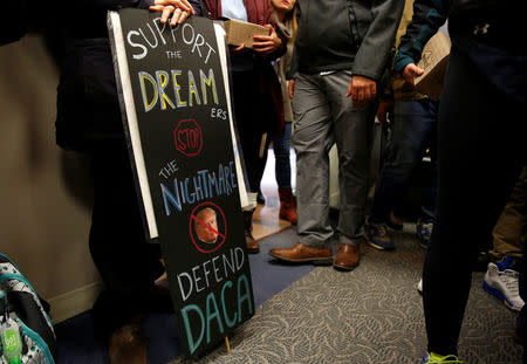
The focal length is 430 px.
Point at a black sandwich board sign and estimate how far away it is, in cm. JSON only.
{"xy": [185, 166], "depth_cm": 133.3}
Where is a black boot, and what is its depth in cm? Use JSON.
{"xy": [250, 233], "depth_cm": 232.5}
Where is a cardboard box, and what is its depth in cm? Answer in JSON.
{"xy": [433, 66], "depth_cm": 146.7}
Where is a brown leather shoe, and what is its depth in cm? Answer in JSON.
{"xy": [303, 254], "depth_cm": 205.9}
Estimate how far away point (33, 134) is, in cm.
150.2
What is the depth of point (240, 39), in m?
1.823
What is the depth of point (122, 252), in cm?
139.4
